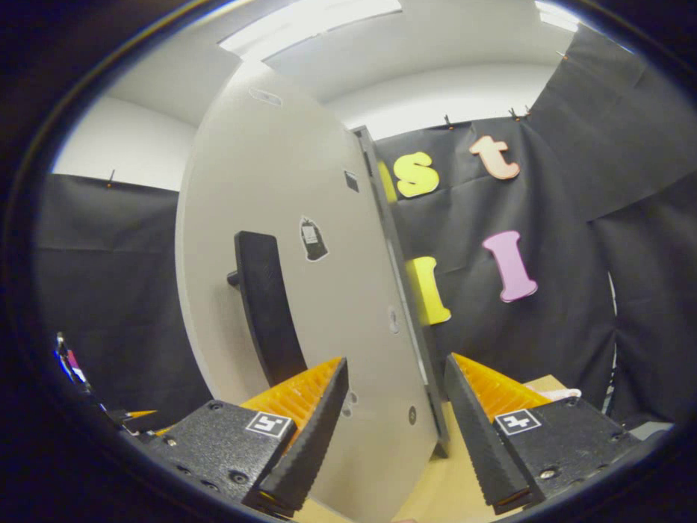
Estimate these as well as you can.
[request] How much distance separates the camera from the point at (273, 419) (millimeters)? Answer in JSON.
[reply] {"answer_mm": 73}
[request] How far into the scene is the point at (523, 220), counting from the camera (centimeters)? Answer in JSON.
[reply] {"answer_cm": 81.2}
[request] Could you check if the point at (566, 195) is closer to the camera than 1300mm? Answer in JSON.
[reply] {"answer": true}
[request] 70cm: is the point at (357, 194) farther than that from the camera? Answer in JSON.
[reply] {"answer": false}
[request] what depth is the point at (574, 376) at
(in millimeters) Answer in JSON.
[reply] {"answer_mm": 625}
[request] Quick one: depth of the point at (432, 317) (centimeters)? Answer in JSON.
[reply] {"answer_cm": 96.2}
